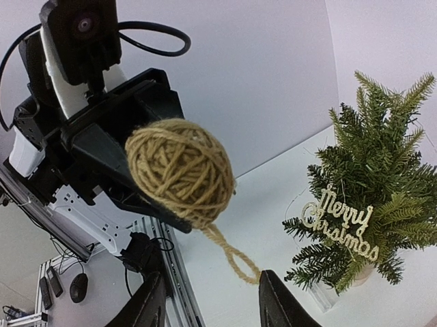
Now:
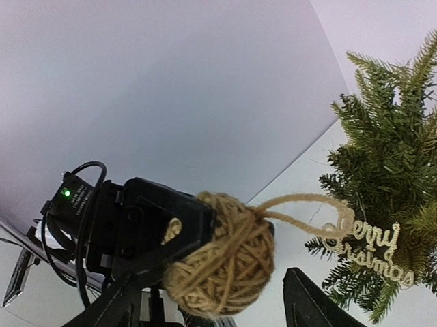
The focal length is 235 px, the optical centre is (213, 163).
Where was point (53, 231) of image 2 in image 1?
moved
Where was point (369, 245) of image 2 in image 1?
[345, 223]
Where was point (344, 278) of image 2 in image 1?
[312, 258]
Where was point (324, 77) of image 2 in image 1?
[321, 89]
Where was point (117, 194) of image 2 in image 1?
moved
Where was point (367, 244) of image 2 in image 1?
[343, 221]
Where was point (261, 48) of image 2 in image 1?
[273, 47]
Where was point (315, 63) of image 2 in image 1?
[316, 75]
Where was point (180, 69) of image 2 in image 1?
[197, 46]
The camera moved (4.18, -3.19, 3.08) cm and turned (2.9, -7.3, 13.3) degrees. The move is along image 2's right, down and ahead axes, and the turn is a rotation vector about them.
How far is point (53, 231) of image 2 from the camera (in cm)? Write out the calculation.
In image 1: it moved, so can't triangulate
Depth by eye ≈ 17.9 cm
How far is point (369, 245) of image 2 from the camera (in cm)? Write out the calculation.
In image 1: (345, 223)
Lens distortion: too large to triangulate
Depth by eye ≈ 15.5 cm
